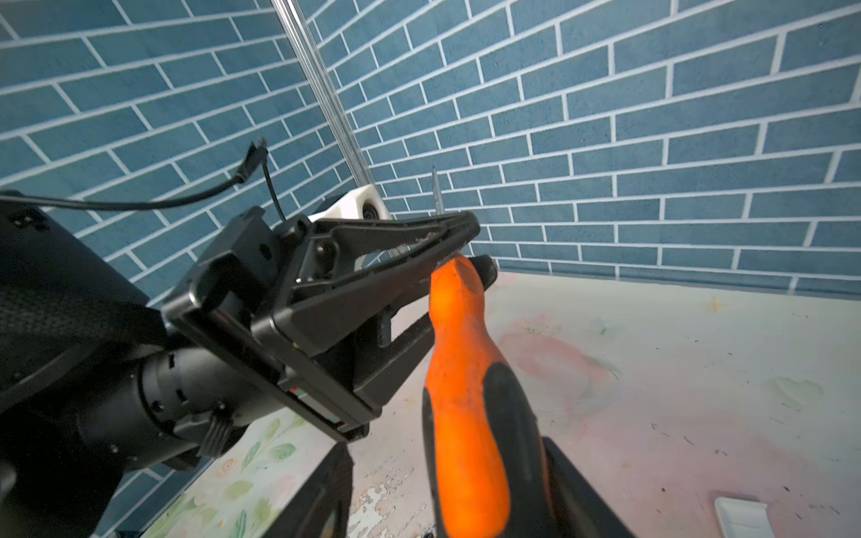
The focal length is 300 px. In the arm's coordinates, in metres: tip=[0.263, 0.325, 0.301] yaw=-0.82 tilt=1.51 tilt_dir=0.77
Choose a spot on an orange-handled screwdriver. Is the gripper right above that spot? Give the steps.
Orange-handled screwdriver: pixel (482, 440)
Where the gripper would land: (434, 455)
Gap right in the image ~ 0.020 m
Gap up in the image ~ -0.013 m (as if seen from straight overhead; perspective puts the point's pixel above the landing spot)
Image right, in the arm's axes = (cos(yaw), sin(yaw)) = (cos(-0.82), sin(-0.82)) = (0.682, -0.731)
Image up, in the arm's axes = (-sin(yaw), cos(yaw)) = (0.731, 0.682)
Move = gap right * image right + gap up * image up = 0.020 * (0.682, -0.731) + (-0.013) * (0.731, 0.682) = (0.004, -0.023) m
Target = tip + move = (0.263, 0.325) + (0.004, -0.023) = (0.267, 0.302) m
Distance to move = sqrt(0.004**2 + (-0.023)**2) = 0.023 m
Lined up (within 0.02 m)? 0.023 >= 0.02, so no
